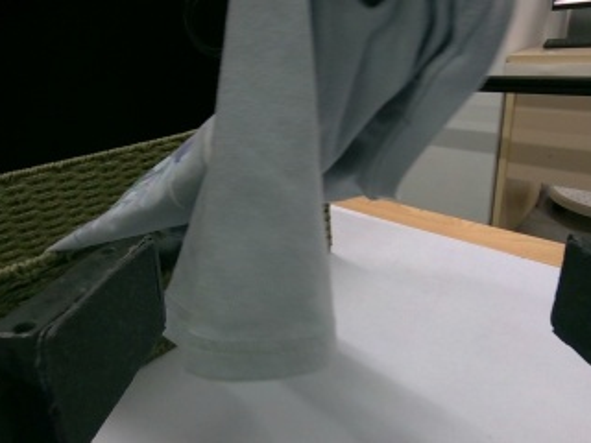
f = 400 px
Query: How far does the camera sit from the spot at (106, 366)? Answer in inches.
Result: It's 2.9 inches away.
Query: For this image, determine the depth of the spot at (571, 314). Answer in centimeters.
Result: The camera is 8.5 centimeters from the spot at (571, 314).
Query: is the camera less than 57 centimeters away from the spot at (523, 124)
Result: no
